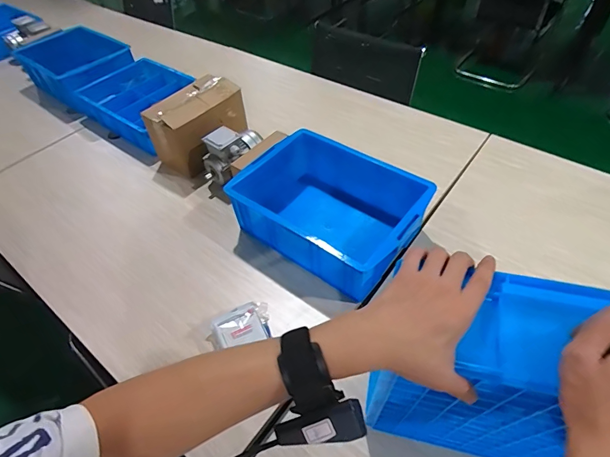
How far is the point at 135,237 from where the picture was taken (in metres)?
1.09

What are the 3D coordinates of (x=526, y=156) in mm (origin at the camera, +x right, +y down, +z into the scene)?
(616, -200, 1061)

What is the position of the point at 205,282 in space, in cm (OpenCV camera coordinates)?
(-24.5, 13.2, 93.7)

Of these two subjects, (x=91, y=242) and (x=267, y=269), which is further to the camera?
(x=91, y=242)

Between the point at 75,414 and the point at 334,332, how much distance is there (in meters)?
0.21

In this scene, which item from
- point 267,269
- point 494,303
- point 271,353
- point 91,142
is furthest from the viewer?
point 91,142

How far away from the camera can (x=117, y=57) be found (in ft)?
5.93

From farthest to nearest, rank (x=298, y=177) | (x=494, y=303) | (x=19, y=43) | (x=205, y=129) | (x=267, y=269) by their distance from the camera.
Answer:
(x=19, y=43) → (x=205, y=129) → (x=298, y=177) → (x=267, y=269) → (x=494, y=303)

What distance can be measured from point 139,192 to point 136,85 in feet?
2.64

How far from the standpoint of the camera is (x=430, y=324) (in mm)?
316

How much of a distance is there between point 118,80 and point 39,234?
88.8 cm

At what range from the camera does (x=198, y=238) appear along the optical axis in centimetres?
101.4

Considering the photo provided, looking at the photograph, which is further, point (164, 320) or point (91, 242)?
point (91, 242)

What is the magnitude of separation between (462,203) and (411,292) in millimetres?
758

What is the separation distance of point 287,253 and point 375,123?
27.86 inches

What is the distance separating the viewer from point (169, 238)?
1049 millimetres

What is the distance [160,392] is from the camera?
0.984ft

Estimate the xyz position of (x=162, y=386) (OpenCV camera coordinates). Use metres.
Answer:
(-0.114, 0.126, 0.304)

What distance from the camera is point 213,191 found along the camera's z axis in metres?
1.19

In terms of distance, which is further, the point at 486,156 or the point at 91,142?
the point at 91,142

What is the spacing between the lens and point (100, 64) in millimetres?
1840

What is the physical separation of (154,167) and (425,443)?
1132mm

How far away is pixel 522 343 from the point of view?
1.136 feet
